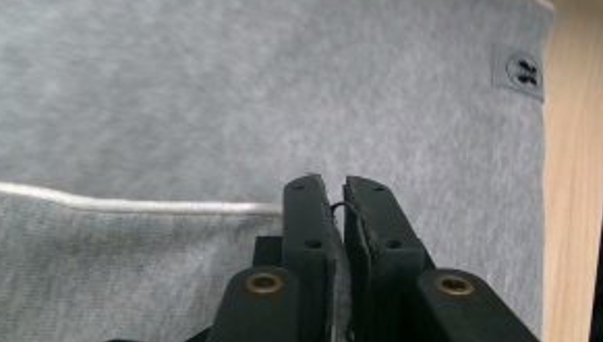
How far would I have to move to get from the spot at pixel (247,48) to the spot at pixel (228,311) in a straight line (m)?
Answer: 0.099 m.
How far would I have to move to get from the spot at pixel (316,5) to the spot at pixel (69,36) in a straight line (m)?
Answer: 0.080 m.
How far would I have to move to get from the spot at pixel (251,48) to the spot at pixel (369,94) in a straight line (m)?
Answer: 0.041 m.
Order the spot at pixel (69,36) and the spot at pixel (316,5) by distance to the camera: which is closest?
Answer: The spot at pixel (69,36).
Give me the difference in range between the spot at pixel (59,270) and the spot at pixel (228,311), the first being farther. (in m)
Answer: 0.026 m.
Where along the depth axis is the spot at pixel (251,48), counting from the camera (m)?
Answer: 0.144 m.
